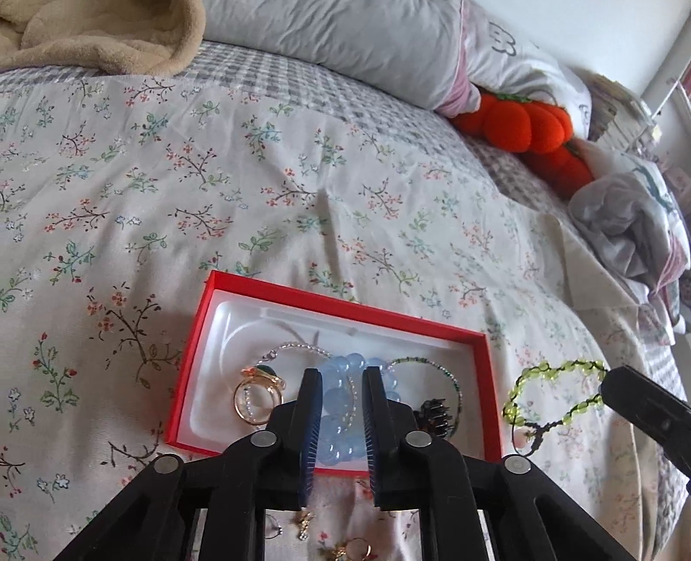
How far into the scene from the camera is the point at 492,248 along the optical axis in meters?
0.426

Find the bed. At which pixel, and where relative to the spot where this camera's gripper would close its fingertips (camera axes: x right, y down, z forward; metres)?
[216,194], offset (-0.128, -0.130, 0.155)

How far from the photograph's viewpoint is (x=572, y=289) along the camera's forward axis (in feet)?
1.462

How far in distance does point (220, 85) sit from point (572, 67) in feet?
3.578

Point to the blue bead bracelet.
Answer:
(346,406)

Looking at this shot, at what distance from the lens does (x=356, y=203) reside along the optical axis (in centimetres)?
35.7

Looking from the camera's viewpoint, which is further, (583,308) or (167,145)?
(583,308)

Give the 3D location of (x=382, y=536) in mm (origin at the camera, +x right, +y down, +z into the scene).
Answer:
(23, 153, 153)

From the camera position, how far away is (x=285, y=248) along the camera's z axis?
259mm

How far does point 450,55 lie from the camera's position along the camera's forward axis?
0.486m

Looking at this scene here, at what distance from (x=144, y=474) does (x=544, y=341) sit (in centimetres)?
39.9

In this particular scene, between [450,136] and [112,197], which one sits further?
[450,136]

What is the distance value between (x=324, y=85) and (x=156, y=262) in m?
0.435

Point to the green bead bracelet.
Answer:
(557,395)

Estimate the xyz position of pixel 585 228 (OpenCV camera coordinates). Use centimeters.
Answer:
(52.9, -13.7, 54.5)

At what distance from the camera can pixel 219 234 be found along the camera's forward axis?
0.246 metres

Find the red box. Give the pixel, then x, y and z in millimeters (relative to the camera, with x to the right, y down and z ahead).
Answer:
(346,309), at (0, 10, 181)

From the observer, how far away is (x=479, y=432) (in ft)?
0.571

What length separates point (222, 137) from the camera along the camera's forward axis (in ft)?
0.996

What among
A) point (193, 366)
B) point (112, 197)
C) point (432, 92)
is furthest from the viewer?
point (432, 92)

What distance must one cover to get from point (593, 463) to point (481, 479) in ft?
1.165
